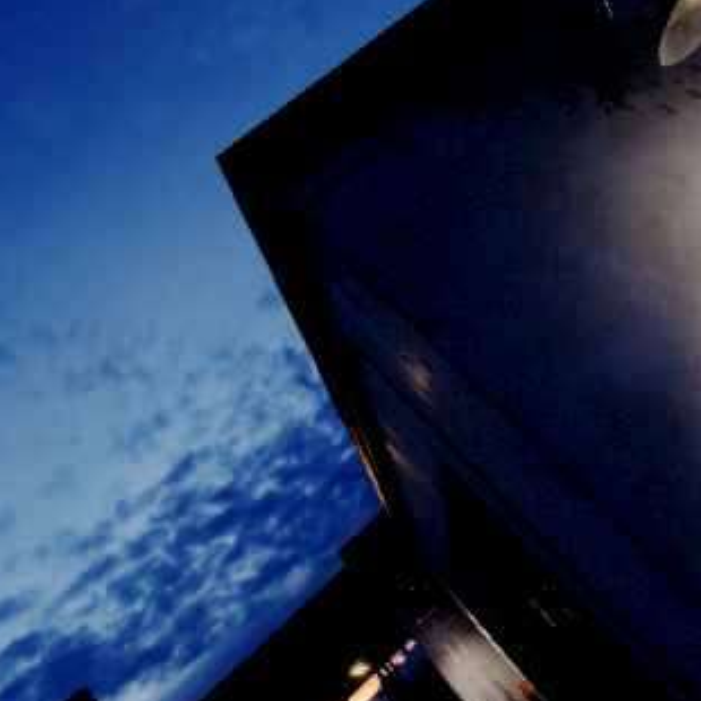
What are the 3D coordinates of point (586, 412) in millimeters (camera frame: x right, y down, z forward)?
(684, 167, 2105)

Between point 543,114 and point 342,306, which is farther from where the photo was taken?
point 342,306

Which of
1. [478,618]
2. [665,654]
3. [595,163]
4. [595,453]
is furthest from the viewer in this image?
[478,618]

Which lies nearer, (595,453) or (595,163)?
(595,453)

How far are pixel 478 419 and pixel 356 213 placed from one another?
81 cm

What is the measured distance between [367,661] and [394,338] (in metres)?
22.5

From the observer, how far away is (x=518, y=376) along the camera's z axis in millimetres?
2172

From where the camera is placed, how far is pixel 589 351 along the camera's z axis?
2171 mm

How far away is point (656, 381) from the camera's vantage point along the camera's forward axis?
6.93ft

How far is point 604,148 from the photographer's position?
7.95 feet

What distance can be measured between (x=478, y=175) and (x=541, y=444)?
3.10 ft

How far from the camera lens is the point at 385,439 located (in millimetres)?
4910

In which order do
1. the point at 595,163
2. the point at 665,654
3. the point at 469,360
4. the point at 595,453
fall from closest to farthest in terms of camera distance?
1. the point at 595,453
2. the point at 469,360
3. the point at 595,163
4. the point at 665,654

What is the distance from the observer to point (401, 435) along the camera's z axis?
4.16 meters

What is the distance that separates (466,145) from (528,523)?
1483 millimetres

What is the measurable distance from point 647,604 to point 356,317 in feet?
4.61

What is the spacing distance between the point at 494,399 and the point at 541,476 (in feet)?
1.06

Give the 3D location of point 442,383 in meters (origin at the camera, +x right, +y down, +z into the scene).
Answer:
(0.32, 0.10, 2.50)

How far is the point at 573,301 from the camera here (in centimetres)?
223

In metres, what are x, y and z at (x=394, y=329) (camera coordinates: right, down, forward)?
(0.16, -0.09, 2.51)

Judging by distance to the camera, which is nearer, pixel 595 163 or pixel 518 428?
pixel 518 428

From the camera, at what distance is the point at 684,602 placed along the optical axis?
201 cm

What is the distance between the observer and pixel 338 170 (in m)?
2.54
